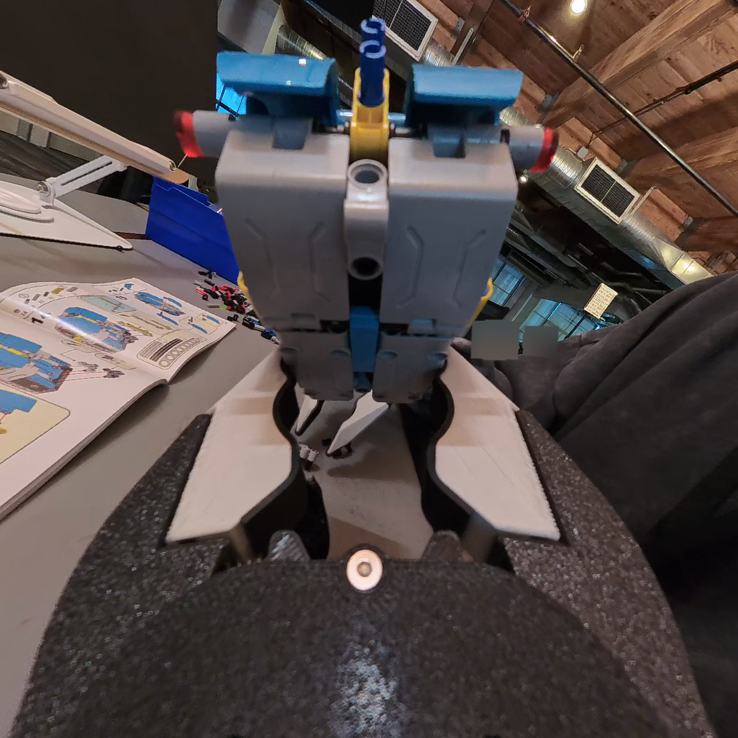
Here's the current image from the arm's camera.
what is distance between point (x=602, y=117) and point (x=338, y=109)
[a] 9545 mm [b] 19075 mm [c] 4776 mm [d] 38122 mm
[c] 4776 mm
What's the depth to point (x=338, y=109)?
[a] 127 mm [b] 69 mm
[b] 69 mm
Which is further off, point (x=185, y=458) or point (x=31, y=555)?
[a] point (x=31, y=555) [b] point (x=185, y=458)
[a] point (x=31, y=555)
Next, the distance between point (x=226, y=115) and point (x=455, y=331).
[a] 47 mm [b] 114 mm [c] 177 mm [d] 73 mm
[d] 73 mm
ok so point (x=226, y=115) and point (x=635, y=180), which one is further away from the camera in this shot
[a] point (x=226, y=115) [b] point (x=635, y=180)
[b] point (x=635, y=180)
Please tell me whether point (x=455, y=331) or point (x=602, y=117) is farther from the camera.
[a] point (x=602, y=117) [b] point (x=455, y=331)
[a] point (x=602, y=117)
How far do you reckon point (x=635, y=180) is from point (x=185, y=458)?
[a] 5146 mm [b] 2490 mm
[a] 5146 mm
